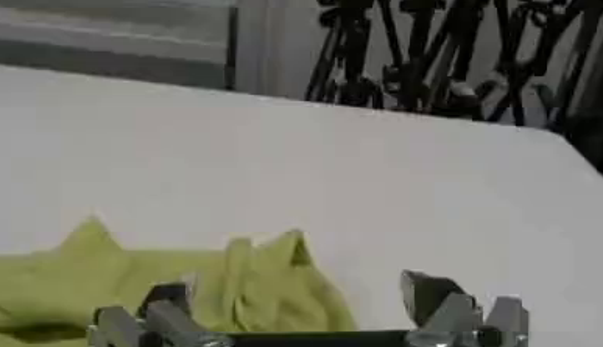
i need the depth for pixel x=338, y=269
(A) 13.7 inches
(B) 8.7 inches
A
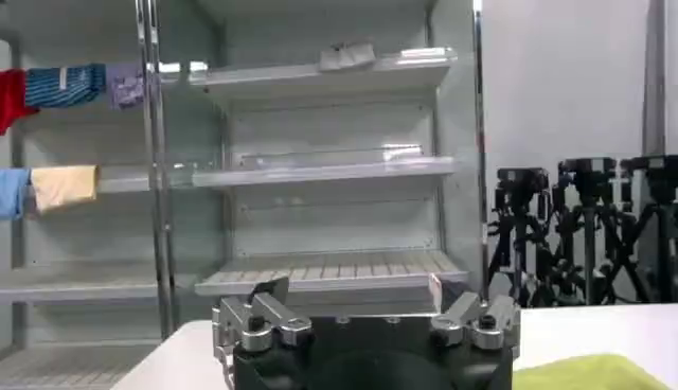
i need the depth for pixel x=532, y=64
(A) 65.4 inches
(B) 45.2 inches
A
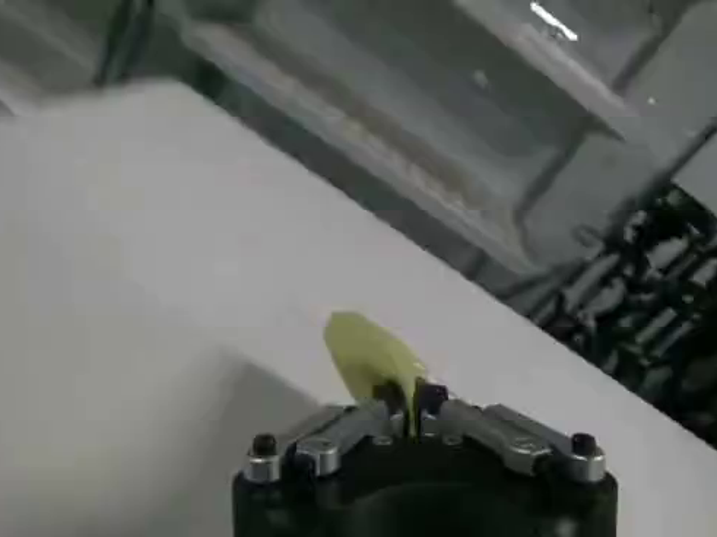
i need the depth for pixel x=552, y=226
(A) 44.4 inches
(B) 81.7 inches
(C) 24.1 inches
A
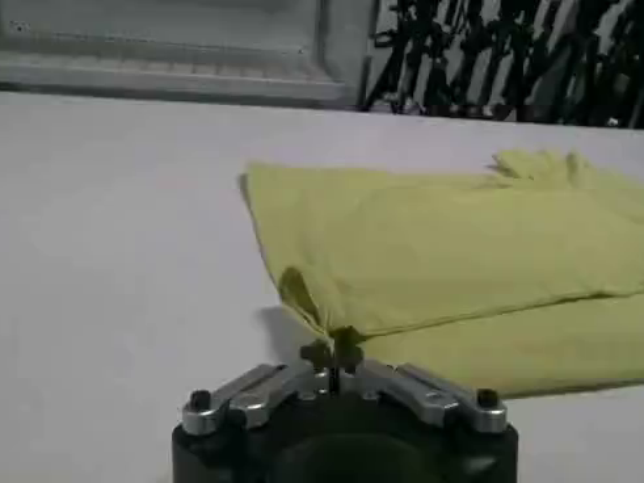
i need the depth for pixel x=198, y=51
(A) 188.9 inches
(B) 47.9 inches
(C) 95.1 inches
B
